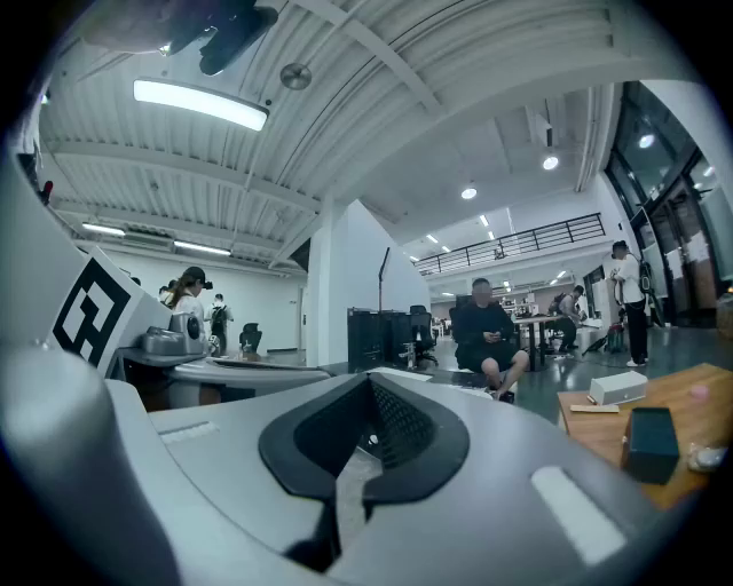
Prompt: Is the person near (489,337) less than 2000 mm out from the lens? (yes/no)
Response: yes

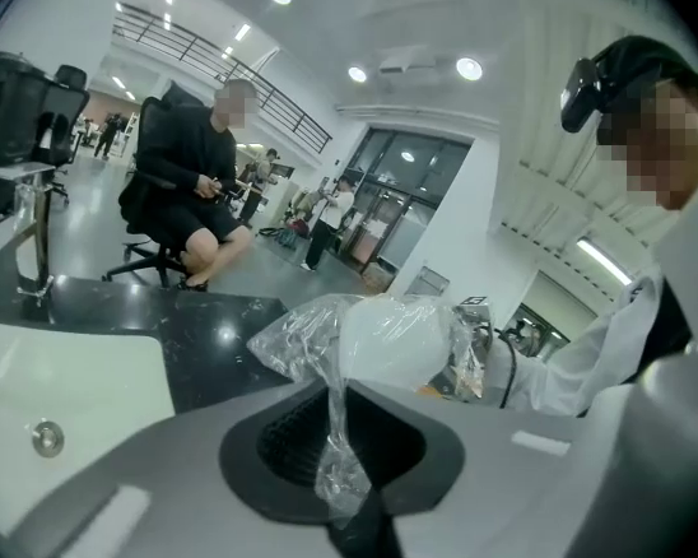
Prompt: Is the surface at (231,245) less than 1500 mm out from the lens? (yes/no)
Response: yes

